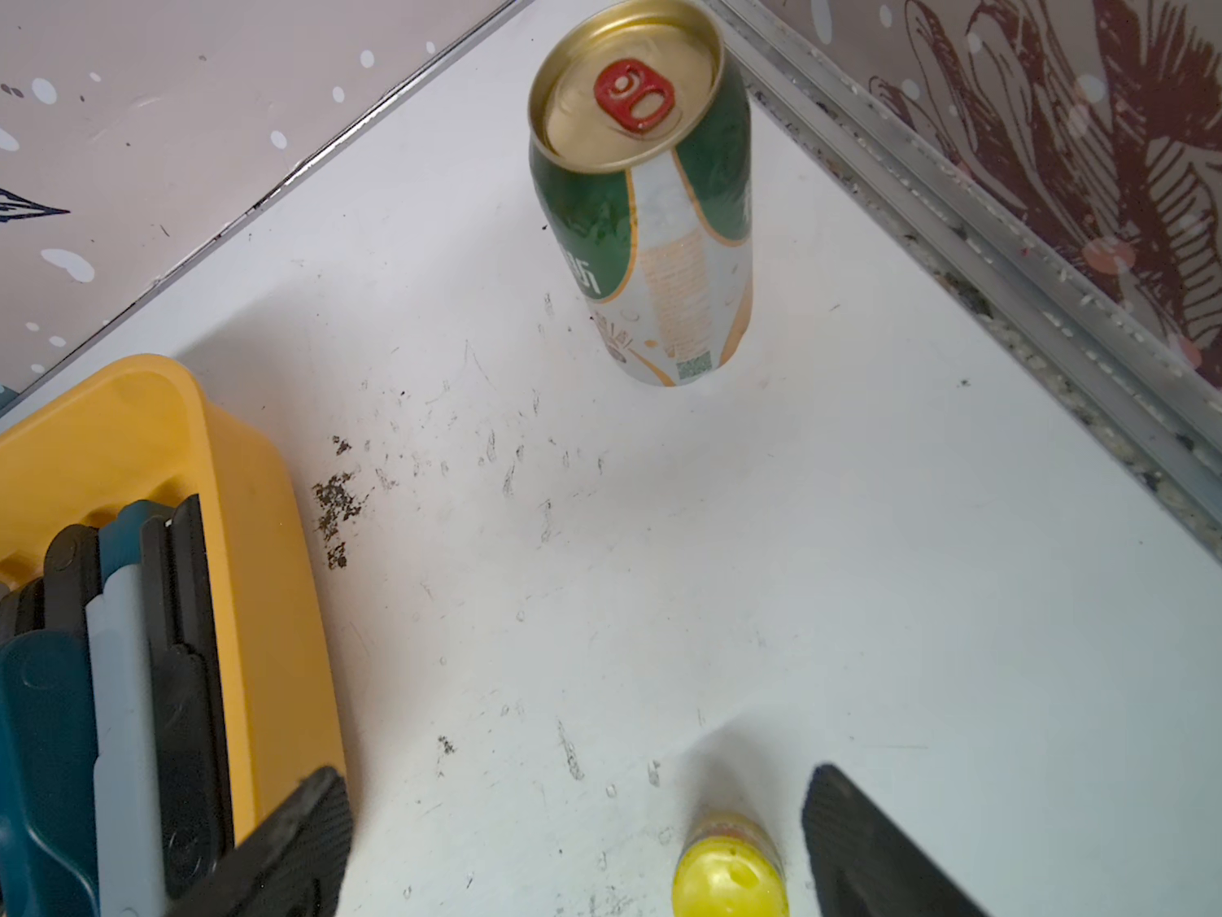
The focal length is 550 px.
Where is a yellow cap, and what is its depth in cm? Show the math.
Pixel: (729, 889)
Edge pixels: (673, 906), (787, 906)
Size in the image = 787 − 673 = 114 px
True size ≈ 3.2 cm
Distance = focal length × true size / size in the image = 550 × 3.2 / 114 = 15.4 cm
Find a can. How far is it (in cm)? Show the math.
Pixel: (637, 110)
Edge pixels: (537, 193), (749, 192)
Size in the image = √((749 − 537)² + (193 − 192)²) = 212 px
True size ≈ 6.1 cm
Distance = focal length × true size / size in the image = 550 × 6.1 / 212 = 15.8 cm
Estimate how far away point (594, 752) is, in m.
0.213
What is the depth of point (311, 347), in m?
0.318
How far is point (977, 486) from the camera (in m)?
0.200
